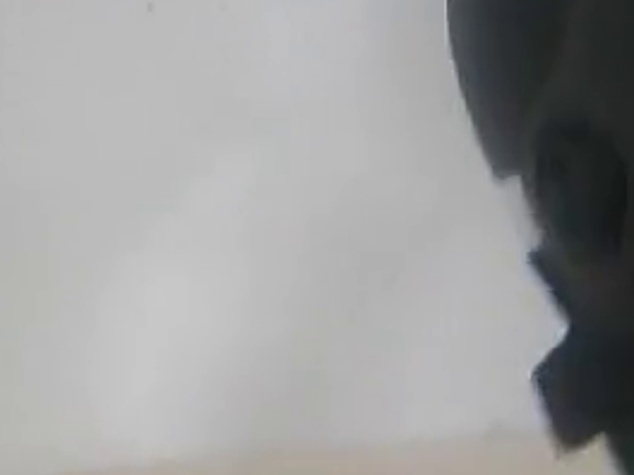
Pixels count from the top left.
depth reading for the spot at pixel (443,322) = 0.727m.
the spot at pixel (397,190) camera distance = 0.693m.
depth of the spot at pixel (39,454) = 0.684m.
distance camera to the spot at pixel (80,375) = 0.674m.
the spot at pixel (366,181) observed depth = 0.686m.
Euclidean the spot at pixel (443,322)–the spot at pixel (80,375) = 0.222m.
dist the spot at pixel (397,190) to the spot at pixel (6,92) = 0.229m.
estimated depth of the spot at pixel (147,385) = 0.688m.
